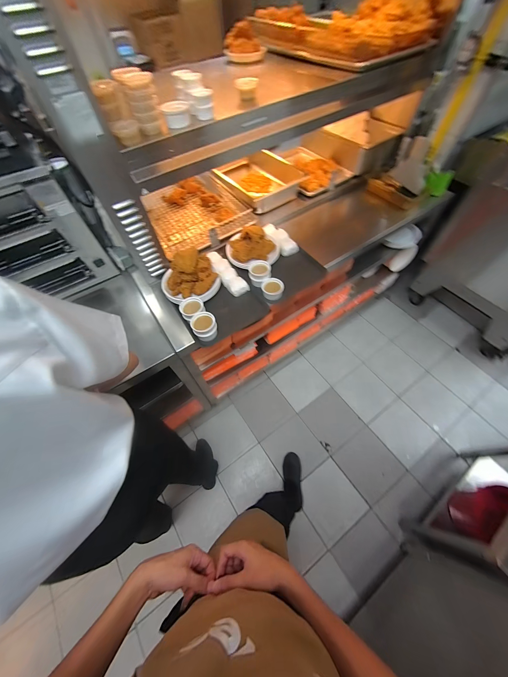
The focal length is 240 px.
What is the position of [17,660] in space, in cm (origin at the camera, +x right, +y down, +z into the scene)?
(-96.5, 131.6, 96.8)

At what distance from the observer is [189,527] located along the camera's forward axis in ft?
3.920

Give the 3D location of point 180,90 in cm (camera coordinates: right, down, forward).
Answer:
(-22.2, -75.2, 71.8)

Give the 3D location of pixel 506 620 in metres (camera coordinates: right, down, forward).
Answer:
(0.682, 0.760, 0.640)

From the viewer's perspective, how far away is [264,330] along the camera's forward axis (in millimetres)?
1147

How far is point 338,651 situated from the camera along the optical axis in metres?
0.335

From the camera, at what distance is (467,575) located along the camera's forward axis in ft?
2.434

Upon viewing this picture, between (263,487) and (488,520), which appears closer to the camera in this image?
(488,520)

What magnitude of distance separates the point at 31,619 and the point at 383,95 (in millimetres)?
2823

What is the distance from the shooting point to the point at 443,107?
108.3 cm

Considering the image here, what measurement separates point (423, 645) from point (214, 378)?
3.988ft

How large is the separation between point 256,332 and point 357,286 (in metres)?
0.801

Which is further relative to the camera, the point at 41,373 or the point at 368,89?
the point at 368,89

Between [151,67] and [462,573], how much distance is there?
3.404 meters

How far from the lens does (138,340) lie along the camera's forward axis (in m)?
1.204

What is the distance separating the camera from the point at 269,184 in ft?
4.065

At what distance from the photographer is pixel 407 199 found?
1.114 m

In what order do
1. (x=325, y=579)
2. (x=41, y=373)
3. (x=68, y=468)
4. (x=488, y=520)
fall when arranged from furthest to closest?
(x=325, y=579)
(x=488, y=520)
(x=68, y=468)
(x=41, y=373)

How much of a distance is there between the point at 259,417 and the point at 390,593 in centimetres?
88.6

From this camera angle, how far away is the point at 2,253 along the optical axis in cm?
75.0

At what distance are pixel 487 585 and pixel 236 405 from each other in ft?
3.804

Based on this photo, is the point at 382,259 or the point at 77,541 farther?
the point at 382,259

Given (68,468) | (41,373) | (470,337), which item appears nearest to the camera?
(41,373)
